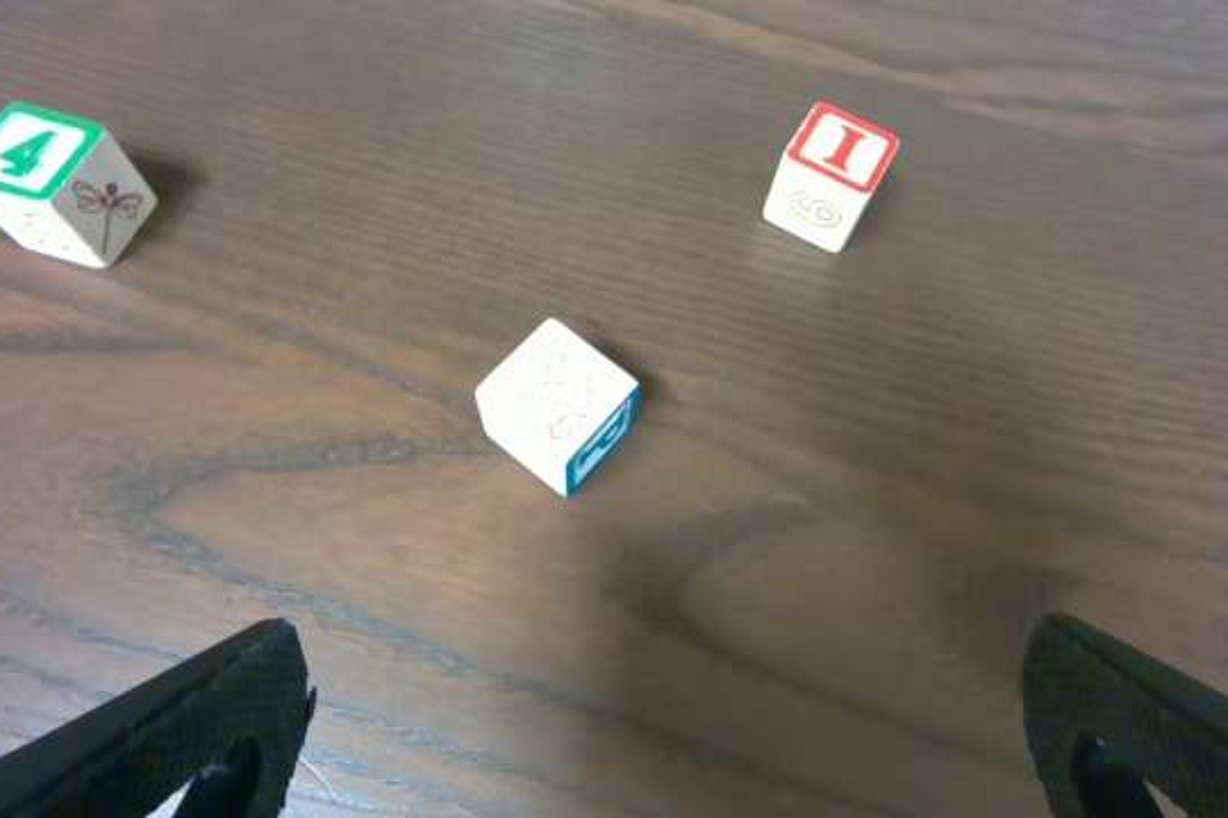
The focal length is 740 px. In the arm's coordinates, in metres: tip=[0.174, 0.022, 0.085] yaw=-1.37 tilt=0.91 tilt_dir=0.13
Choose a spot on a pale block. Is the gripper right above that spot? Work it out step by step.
Pale block: pixel (837, 151)
Where the gripper would land: (616, 726)
Error right in the image ≈ 0.062 m
Error up in the image ≈ 0.165 m
Image right, in the arm's axes = (cos(yaw), sin(yaw)) = (cos(-1.37), sin(-1.37)) = (0.199, -0.980)
Image up, in the arm's axes = (-sin(yaw), cos(yaw)) = (0.980, 0.199)
Move = error right × image right + error up × image up = 0.062 × (0.199, -0.980) + 0.165 × (0.980, 0.199) = (0.174, -0.028) m
Target = tip + move = (0.174, 0.022) + (0.174, -0.028) = (0.348, -0.006) m
Length of the move = √(0.174² + (-0.028)²) = 0.176 m
Lined up (within 0.02 m)? 0.176 ≥ 0.02, so no
